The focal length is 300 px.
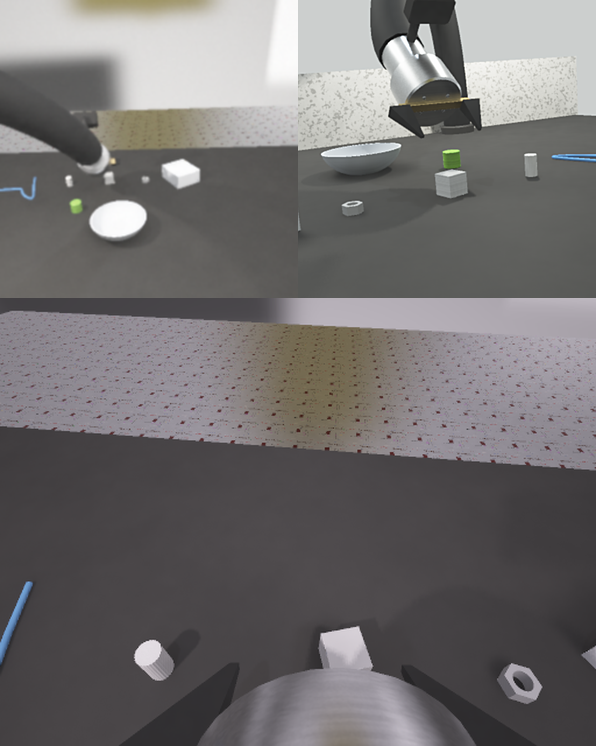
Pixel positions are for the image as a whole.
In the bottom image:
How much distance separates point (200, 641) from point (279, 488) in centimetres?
17.8

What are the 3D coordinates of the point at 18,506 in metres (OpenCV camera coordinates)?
(-0.287, -0.016, 0.311)

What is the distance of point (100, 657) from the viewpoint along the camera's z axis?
210 mm

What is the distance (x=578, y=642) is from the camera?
22.2 centimetres

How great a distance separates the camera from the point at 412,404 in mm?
2412

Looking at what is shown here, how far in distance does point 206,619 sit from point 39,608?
131 mm

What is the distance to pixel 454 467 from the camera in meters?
0.371

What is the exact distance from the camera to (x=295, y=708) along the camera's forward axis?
0.065m

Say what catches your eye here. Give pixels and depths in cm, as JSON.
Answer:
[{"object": "cube", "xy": [344, 649], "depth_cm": 19.0}, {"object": "cap", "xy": [154, 660], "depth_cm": 18.2}, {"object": "nut", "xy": [524, 678], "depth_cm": 20.0}]

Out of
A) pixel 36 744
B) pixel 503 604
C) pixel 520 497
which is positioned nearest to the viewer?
pixel 36 744

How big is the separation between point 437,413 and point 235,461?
2373 mm

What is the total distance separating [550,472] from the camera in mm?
366

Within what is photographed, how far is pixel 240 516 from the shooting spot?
0.306 metres

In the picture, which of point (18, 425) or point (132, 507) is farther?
point (18, 425)

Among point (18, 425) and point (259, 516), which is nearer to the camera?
point (259, 516)

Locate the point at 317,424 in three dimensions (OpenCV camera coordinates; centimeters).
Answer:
(13.8, -69.9, 217.1)

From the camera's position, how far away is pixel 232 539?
0.934 ft

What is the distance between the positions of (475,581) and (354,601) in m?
0.108
